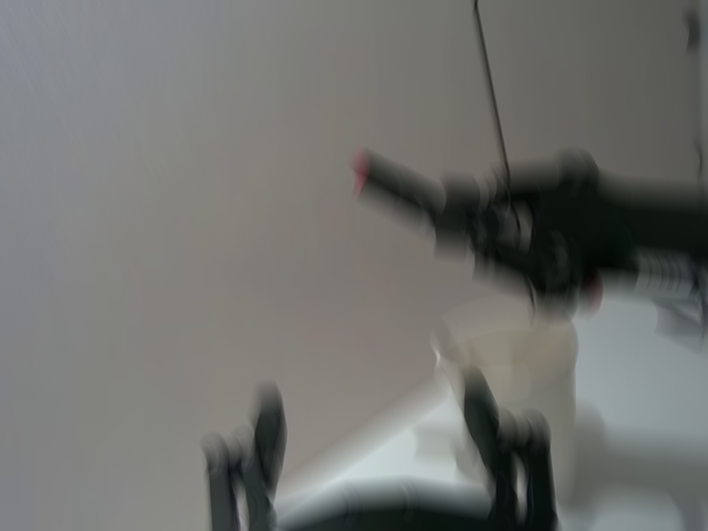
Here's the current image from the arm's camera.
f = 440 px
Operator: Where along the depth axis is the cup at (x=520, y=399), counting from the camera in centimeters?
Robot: Approximately 24.6 cm
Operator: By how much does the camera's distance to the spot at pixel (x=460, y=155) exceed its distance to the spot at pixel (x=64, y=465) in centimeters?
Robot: Approximately 13.7 cm
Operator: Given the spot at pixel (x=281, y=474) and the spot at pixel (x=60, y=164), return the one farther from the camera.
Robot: The spot at pixel (x=281, y=474)
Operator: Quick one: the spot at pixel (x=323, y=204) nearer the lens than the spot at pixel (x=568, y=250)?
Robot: No
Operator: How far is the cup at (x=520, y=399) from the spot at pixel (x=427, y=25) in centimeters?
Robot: Approximately 31.8 cm
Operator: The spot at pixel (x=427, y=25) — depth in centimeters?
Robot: Approximately 38.2 cm
